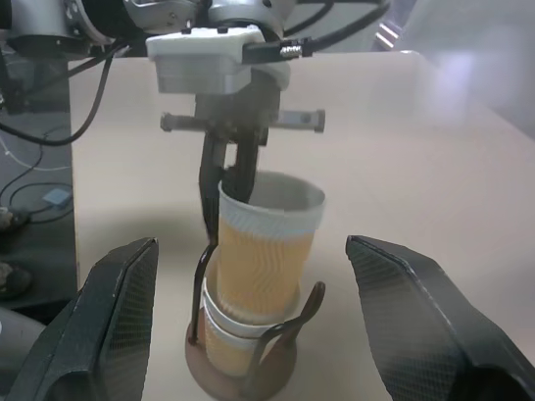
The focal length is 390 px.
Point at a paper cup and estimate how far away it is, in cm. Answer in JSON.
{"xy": [266, 233], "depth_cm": 21.8}
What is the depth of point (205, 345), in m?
0.34
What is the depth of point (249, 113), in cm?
22.3
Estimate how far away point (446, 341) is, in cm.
6.4
